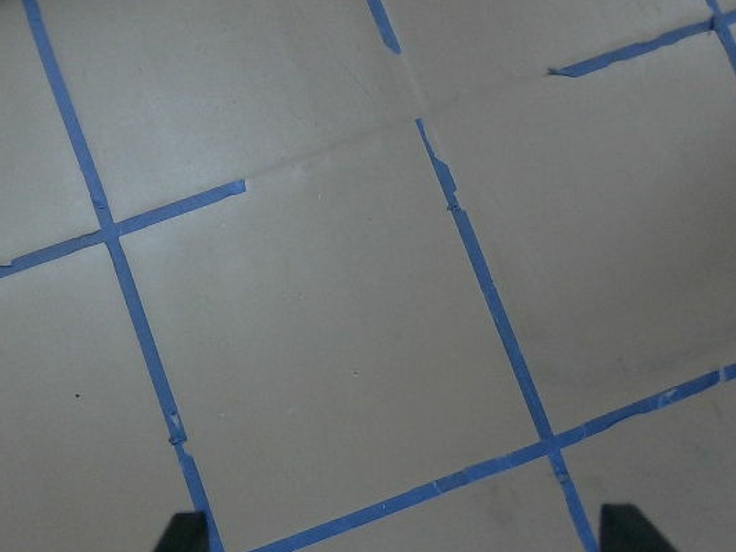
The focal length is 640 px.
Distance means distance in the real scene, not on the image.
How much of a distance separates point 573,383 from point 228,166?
11.32 inches

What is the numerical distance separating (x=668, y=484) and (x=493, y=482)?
0.122m

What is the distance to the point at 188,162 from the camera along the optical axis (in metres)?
0.460

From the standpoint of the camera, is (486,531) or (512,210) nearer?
(486,531)

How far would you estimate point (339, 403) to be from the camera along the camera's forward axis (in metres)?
0.443

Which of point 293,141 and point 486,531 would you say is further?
point 293,141

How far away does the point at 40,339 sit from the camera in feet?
1.442

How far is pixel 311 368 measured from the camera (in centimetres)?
44.5

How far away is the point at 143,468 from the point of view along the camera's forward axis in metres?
0.431

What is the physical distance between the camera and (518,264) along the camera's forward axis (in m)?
0.460

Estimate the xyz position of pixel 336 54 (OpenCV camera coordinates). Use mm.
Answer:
(-23, -162, 475)

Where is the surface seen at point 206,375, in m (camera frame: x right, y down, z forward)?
(-0.111, 0.069, 0.441)

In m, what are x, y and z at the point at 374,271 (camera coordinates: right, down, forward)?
(0.004, -0.003, 0.455)

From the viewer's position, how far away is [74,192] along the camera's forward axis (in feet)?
1.489

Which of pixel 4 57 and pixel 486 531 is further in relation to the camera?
pixel 4 57

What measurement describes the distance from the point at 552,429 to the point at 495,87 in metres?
0.248

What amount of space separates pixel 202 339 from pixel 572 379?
0.850 ft

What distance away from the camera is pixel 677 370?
17.93 inches

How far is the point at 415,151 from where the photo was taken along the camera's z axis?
46.8 cm

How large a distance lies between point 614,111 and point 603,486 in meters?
0.268

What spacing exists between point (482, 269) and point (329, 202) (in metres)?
0.118
